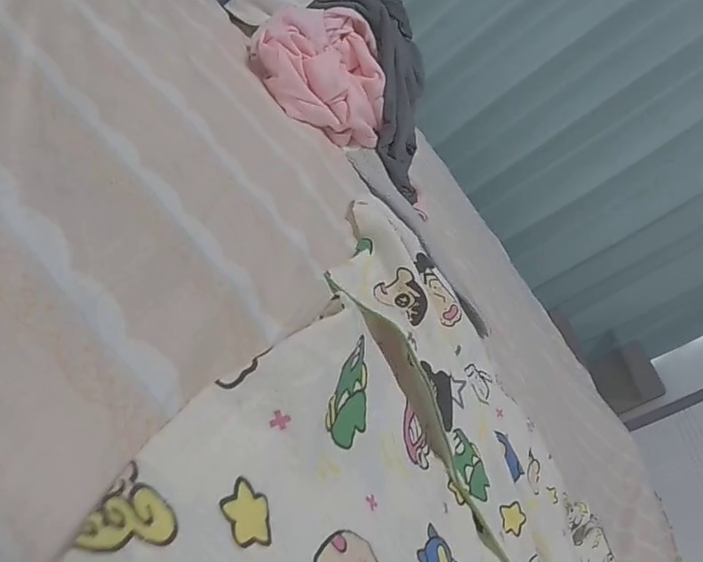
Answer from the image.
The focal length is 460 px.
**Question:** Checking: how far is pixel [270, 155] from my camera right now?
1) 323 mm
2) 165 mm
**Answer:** 1

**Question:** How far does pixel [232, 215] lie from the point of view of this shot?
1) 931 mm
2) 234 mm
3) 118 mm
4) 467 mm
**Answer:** 2

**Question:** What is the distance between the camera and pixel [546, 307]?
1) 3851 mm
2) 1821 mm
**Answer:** 2

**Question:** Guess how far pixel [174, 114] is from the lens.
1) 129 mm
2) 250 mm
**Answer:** 2

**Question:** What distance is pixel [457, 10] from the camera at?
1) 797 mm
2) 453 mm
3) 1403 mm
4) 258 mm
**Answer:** 3

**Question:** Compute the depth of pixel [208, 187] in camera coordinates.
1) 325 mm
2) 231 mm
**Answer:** 2

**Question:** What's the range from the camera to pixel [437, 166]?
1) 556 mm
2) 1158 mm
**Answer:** 2

